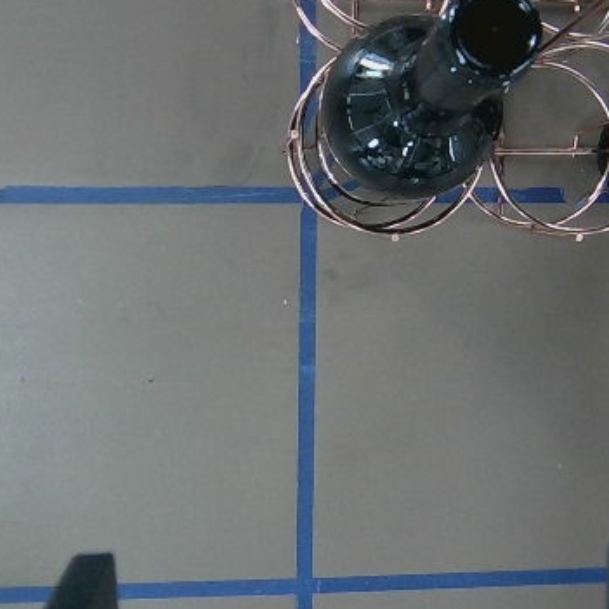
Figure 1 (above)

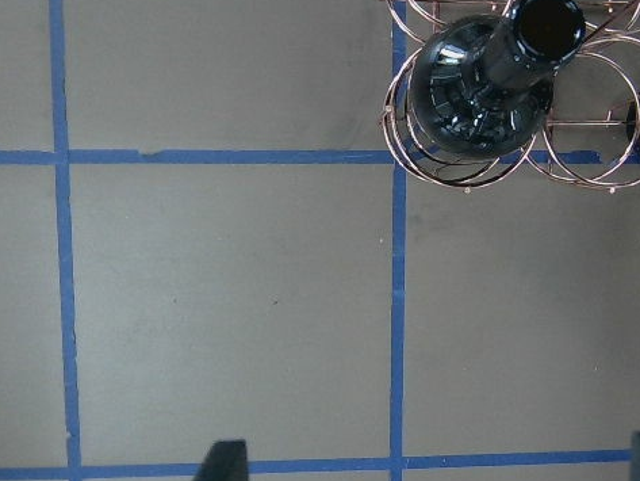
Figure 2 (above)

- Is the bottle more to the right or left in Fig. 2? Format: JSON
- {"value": "right"}
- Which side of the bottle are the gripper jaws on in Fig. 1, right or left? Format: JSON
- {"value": "left"}
